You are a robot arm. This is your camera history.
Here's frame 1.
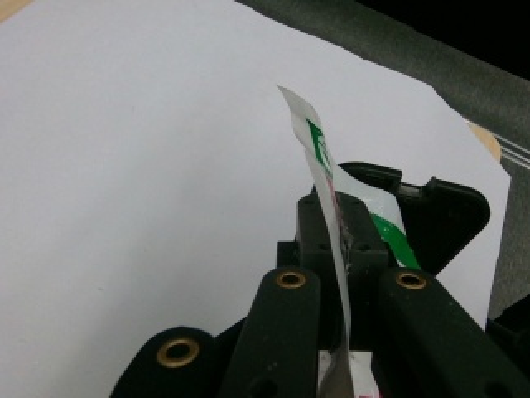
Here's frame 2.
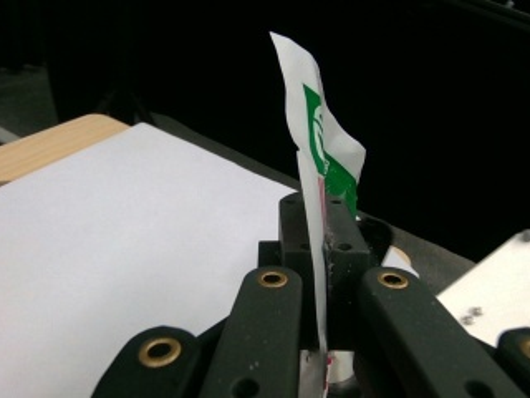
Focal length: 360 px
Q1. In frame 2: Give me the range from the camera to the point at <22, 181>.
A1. About 43.9 centimetres.

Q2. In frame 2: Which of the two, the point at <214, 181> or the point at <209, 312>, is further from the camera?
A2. The point at <214, 181>.

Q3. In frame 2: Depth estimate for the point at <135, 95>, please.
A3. About 162.6 centimetres.

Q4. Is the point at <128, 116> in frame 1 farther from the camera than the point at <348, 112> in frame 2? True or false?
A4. False.

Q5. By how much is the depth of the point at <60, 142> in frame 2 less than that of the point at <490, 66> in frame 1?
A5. 84.6 centimetres.

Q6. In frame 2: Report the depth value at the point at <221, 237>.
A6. About 45.1 centimetres.

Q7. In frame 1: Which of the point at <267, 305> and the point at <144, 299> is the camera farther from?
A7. The point at <144, 299>.

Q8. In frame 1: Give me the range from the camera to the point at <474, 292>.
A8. About 27.9 centimetres.

